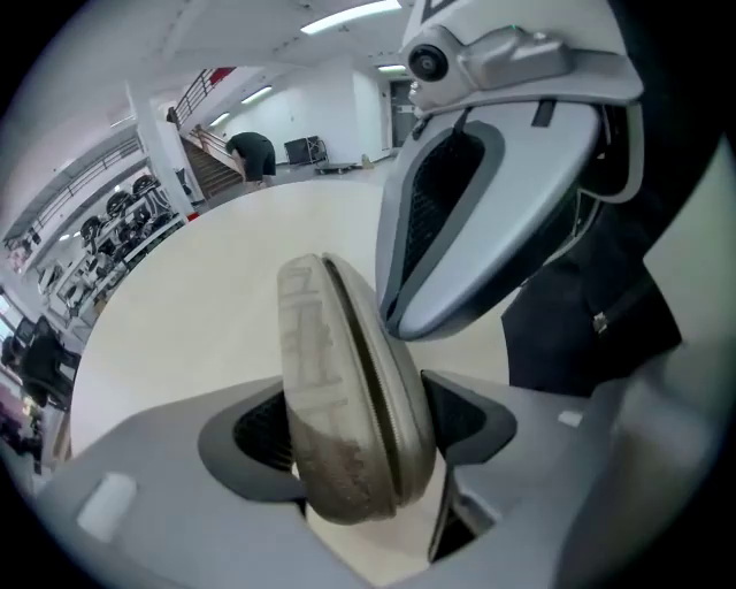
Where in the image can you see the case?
[345,391]

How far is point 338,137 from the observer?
3.513m

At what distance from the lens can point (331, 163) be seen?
4001mm

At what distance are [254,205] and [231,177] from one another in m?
5.621

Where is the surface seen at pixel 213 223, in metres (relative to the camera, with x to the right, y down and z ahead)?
(-0.429, -0.192, 0.387)

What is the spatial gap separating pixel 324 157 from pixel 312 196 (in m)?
4.979

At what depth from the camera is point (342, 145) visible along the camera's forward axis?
11.995 ft

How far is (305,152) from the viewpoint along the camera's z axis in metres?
3.574

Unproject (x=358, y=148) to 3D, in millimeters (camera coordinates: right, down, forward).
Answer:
(-115, -3548, 3628)

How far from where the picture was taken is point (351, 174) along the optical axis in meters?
3.637

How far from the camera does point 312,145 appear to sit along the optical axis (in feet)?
11.549

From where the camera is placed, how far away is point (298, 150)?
11.696 ft

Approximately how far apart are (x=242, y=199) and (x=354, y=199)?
0.443 meters

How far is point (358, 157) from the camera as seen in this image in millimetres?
3787

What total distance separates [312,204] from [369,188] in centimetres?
16.7
